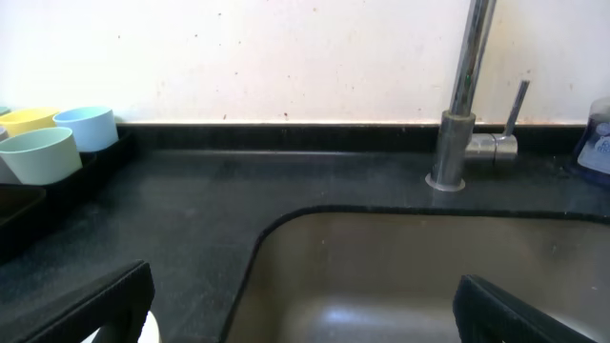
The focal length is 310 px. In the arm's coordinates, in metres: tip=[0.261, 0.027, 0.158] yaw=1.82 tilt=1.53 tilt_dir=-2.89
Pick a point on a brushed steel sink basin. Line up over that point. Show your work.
Brushed steel sink basin: at (355, 275)
Going straight down, the gripper lands: below the image
Gap right in the image ≈ 0.043 m
Gap up in the image ≈ 0.216 m
Image right, in the arm's axes = (cos(yaw), sin(yaw)) = (cos(1.82), sin(1.82)) = (-0.247, 0.969)
Image up, in the arm's axes = (-sin(yaw), cos(yaw)) = (-0.969, -0.247)
Move = gap right × image right + gap up × image up = 0.043 × (-0.247, 0.969) + 0.216 × (-0.969, -0.247) = (-0.220, -0.012) m
Goal = tip + move = (0.261, 0.027) + (-0.220, -0.012) = (0.041, 0.015) m
Length of the move = √((-0.220)² + (-0.012)²) = 0.220 m
Lined up to begin with (within 0.02 m)? 0.220 ≥ 0.02, so no
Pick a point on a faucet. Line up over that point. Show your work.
Faucet: at (462, 146)
Going straight down, the gripper lands: below the image
Gap right in the image ≈ 0.175 m
Gap up in the image ≈ 0.269 m
Image right, in the arm's axes = (cos(yaw), sin(yaw)) = (cos(1.82), sin(1.82)) = (-0.247, 0.969)
Image up, in the arm's axes = (-sin(yaw), cos(yaw)) = (-0.969, -0.247)
Move = gap right × image right + gap up × image up = 0.175 × (-0.247, 0.969) + 0.269 × (-0.969, -0.247) = (-0.304, 0.103) m
Goal = tip + move = (0.261, 0.027) + (-0.304, 0.103) = (-0.043, 0.130) m
Length of the move = √((-0.304)² + 0.103²) = 0.321 m
Lined up to begin with (within 0.02 m)? 0.321 ≥ 0.02, so no
